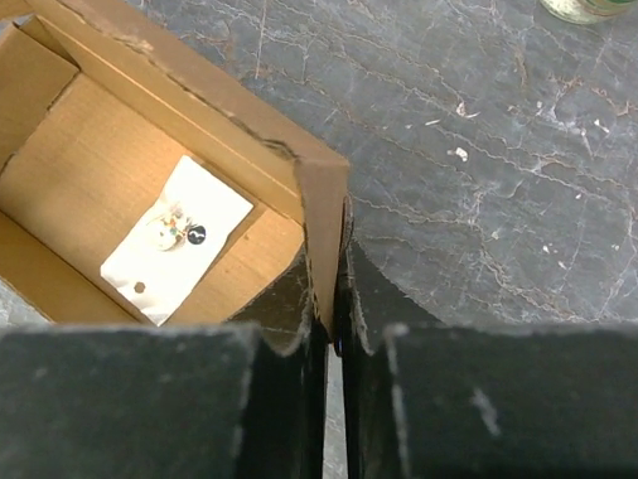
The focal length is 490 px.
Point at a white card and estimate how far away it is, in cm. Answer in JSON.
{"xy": [172, 246], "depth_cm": 25.3}
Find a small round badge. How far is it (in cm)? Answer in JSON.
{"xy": [197, 233], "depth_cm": 25.4}
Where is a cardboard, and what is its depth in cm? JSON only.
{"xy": [66, 132], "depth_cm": 27.0}
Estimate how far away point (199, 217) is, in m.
0.26
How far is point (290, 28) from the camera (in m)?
0.29
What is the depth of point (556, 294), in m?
0.24
